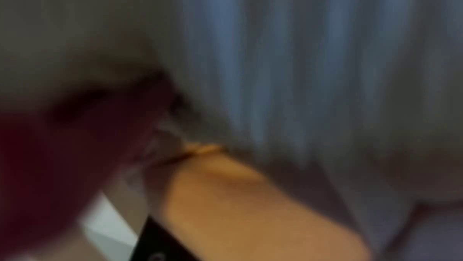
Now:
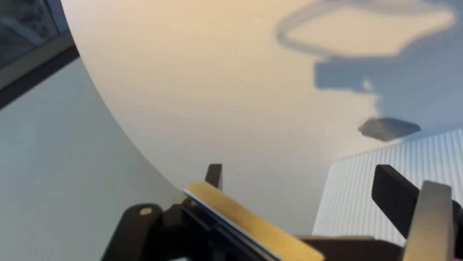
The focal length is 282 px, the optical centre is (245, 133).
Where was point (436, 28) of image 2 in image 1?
out of view
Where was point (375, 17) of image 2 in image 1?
out of view
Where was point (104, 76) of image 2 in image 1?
out of view
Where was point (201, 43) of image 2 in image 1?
out of view
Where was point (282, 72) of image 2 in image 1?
out of view
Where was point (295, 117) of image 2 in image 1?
out of view
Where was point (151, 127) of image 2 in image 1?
out of view
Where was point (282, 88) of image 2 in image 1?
out of view
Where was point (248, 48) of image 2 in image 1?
out of view
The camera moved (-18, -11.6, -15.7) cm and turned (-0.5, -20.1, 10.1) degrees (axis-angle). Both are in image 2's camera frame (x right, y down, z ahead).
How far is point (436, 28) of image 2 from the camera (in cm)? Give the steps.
In image 1: out of view, so can't triangulate
Depth by eye: about 27.7 cm
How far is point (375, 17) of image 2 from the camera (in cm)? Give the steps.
In image 1: out of view, so can't triangulate
Depth by eye: about 29.0 cm
